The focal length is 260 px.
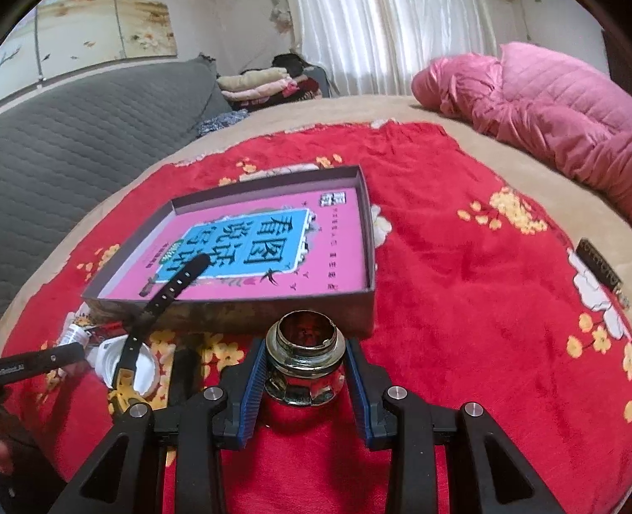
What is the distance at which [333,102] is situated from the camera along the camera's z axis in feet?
4.150

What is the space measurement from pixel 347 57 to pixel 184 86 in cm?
176.3

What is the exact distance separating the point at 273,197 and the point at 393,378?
11.04 inches

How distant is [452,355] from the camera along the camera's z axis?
0.134 meters

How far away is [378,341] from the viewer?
0.154m

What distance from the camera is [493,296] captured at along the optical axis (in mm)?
161

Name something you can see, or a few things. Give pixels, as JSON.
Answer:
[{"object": "small glass jar", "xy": [305, 358]}, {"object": "grey padded headboard", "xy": [83, 129]}, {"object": "small dark patterned strip", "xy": [599, 264]}, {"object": "pink quilted jacket", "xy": [554, 103]}]

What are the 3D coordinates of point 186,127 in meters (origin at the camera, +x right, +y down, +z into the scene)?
(-0.691, -0.726, 1.153)

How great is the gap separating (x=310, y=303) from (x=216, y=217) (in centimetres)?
24.4

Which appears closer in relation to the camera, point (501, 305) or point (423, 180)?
point (501, 305)

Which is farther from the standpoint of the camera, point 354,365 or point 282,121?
point 282,121

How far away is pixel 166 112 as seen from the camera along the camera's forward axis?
3.280 ft

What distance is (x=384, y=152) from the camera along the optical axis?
436mm

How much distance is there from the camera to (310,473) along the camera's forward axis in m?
0.095

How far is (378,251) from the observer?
0.220 meters

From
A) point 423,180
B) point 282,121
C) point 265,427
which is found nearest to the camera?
point 265,427

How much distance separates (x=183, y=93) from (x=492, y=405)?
168.2cm

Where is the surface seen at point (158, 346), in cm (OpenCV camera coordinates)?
(-13.5, 7.4, 18.1)
